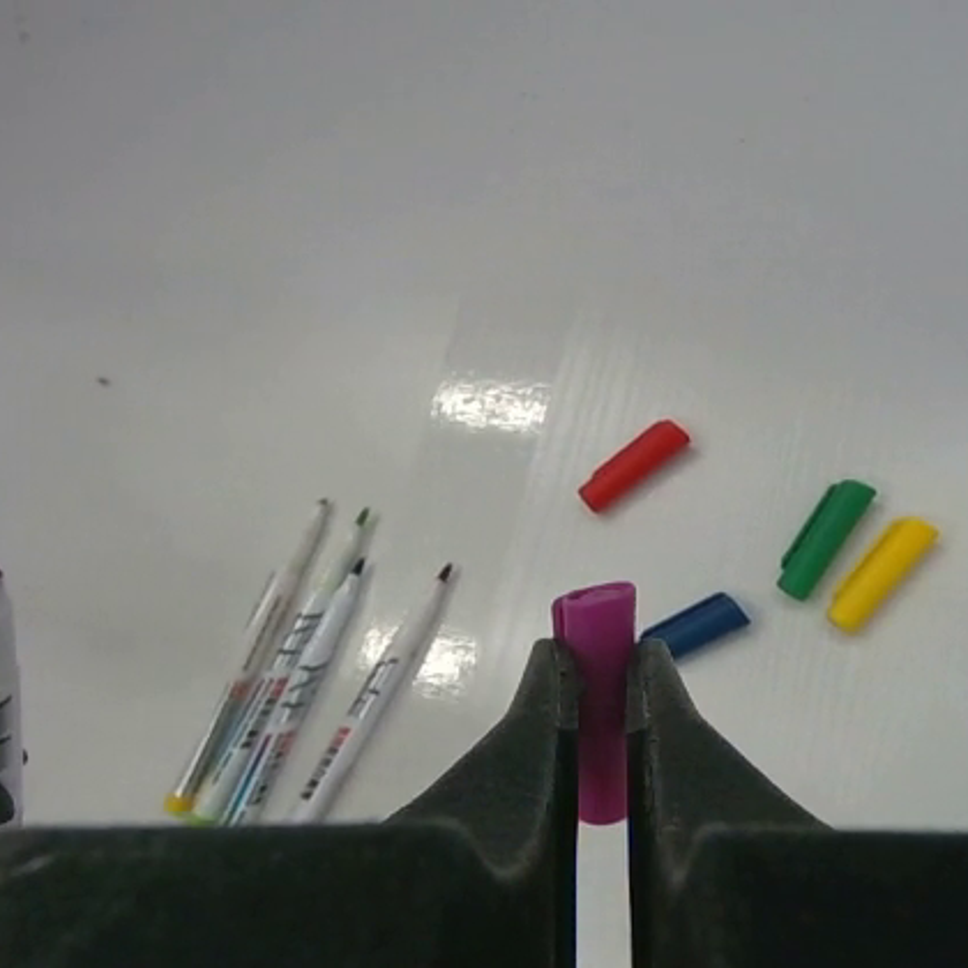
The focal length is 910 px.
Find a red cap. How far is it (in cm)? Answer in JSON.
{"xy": [655, 448], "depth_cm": 30.8}
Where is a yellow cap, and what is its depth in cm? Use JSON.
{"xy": [906, 540], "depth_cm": 27.8}
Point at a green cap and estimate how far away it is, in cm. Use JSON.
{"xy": [844, 501], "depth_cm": 28.5}
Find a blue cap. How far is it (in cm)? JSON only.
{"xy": [717, 616], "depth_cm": 29.0}
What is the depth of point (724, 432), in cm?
31.1
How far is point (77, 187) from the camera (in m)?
0.432
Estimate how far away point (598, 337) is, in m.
0.333
